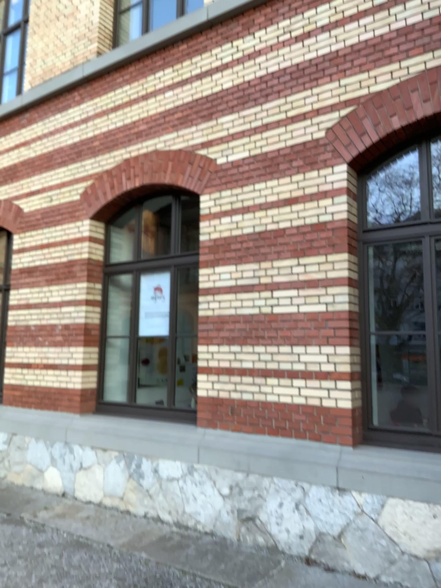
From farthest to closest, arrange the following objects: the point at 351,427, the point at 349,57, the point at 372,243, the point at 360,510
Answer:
the point at 372,243
the point at 349,57
the point at 351,427
the point at 360,510

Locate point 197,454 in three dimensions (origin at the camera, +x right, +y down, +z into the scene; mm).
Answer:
(-206, 1561, 4582)

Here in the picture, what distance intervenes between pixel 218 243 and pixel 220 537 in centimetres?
264

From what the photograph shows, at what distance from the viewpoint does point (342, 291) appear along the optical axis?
408cm

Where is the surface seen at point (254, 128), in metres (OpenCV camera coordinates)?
(0.34, -1.54, 4.77)

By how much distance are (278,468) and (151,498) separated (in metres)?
1.52

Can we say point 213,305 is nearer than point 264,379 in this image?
No

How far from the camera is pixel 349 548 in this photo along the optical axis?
3715mm

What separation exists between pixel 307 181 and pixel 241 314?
4.45ft

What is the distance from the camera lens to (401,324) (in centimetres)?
421

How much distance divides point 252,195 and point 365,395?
2080mm

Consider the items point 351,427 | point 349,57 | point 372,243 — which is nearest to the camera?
point 351,427

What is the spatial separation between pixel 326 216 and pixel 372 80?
3.90ft

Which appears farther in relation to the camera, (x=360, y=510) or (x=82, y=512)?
(x=82, y=512)

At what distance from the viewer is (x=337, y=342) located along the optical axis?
4.07 m

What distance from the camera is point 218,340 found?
4738 mm

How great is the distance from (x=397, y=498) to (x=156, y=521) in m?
2.17

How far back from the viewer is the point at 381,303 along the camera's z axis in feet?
15.2

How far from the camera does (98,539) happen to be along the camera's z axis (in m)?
4.12

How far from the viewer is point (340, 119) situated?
426 centimetres

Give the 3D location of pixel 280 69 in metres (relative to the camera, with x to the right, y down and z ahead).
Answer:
(0.58, -2.10, 4.72)

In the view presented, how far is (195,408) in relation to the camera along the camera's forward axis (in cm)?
483
